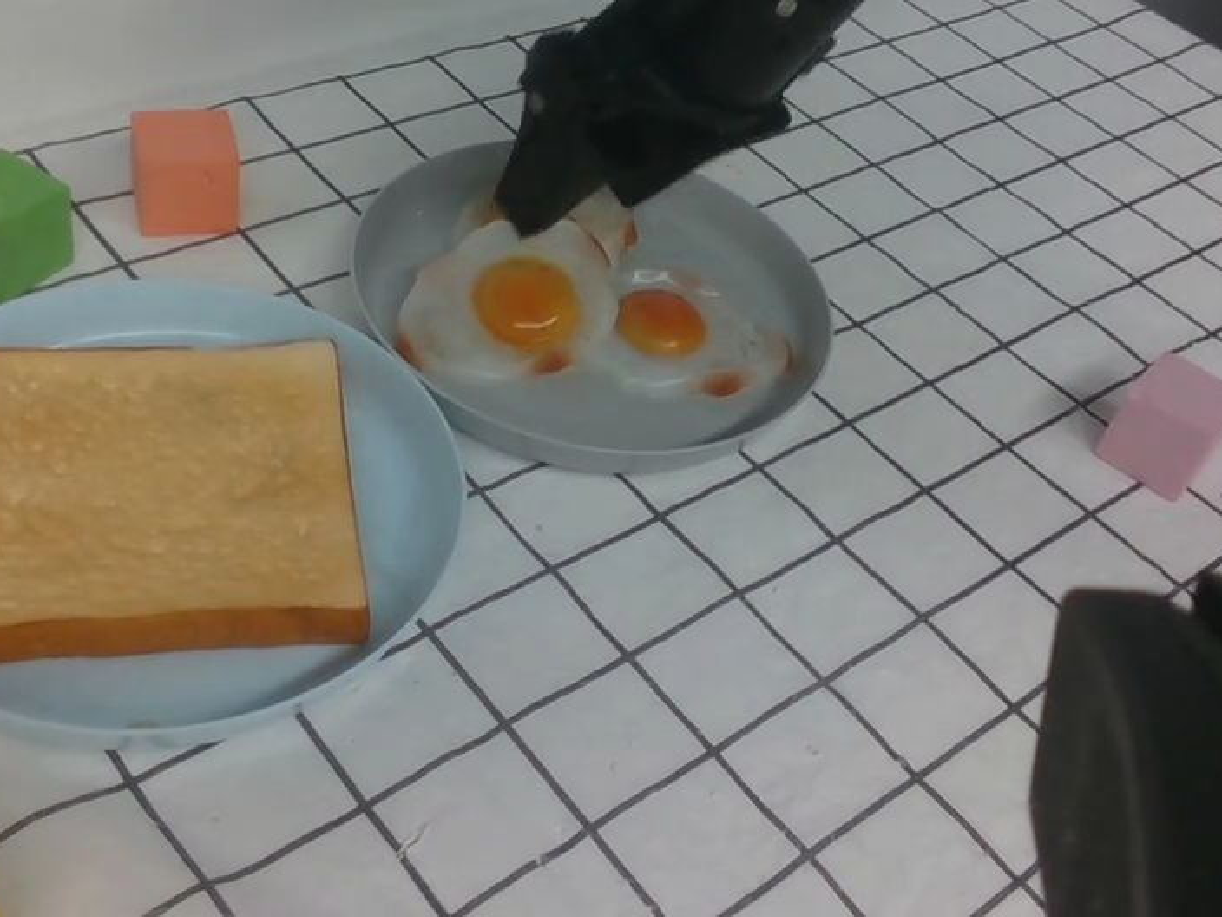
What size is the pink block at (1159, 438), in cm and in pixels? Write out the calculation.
Real span ≈ 5.3 cm
Endpoints: (1135, 478), (1203, 371)
Span in the image = √((1203 - 1135)² + (478 - 371)²) = 127 px
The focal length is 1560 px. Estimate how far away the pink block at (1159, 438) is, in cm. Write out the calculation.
Depth = focal length × real span / span in the image = 1560 × 5.3 / 127 = 65.1 cm
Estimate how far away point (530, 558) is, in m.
0.528
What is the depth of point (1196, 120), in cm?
90.2
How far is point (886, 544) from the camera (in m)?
0.567
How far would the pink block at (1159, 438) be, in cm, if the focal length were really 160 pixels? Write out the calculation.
Depth = focal length × real span / span in the image = 160 × 5.3 / 127 = 6.7 cm
